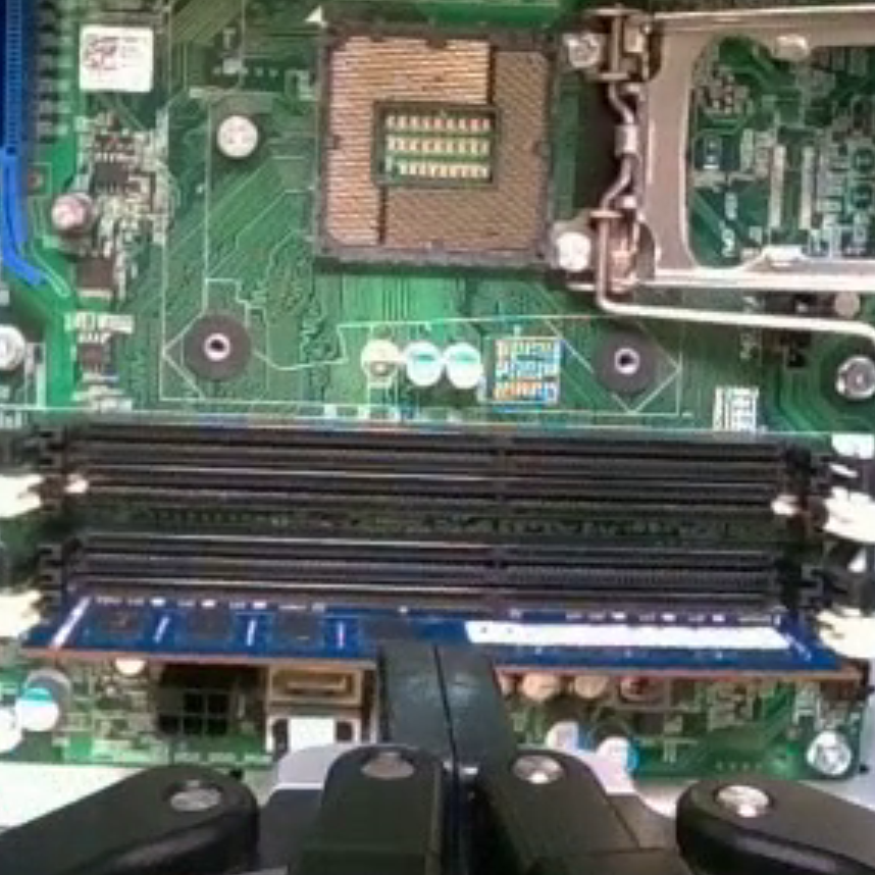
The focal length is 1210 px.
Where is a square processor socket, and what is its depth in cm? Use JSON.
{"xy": [439, 123], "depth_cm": 21.6}
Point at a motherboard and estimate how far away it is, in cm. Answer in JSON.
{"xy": [105, 133], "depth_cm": 21.7}
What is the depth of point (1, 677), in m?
0.23
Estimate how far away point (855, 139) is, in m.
0.22
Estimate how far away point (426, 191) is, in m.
0.22
